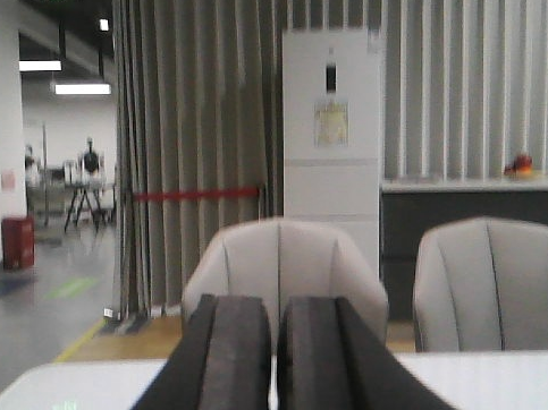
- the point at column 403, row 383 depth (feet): 0.3
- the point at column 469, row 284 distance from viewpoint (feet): 4.3
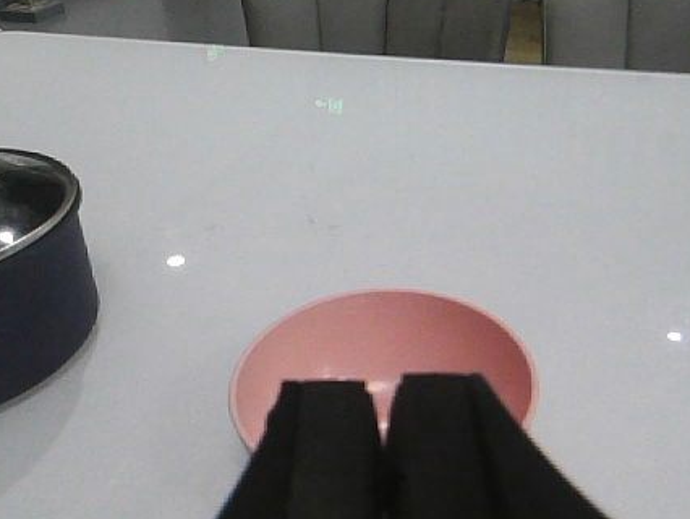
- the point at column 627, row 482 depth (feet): 1.2
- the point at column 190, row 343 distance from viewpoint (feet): 1.6
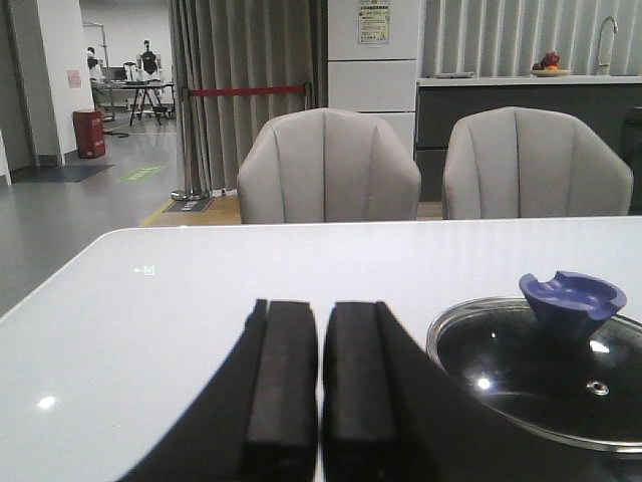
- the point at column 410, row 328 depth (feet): 1.8
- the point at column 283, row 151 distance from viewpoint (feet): 4.3
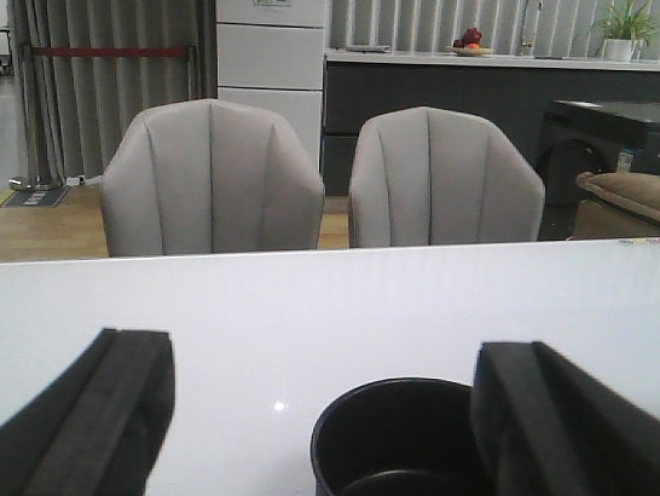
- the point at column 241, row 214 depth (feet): 4.5
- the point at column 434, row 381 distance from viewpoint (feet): 1.5
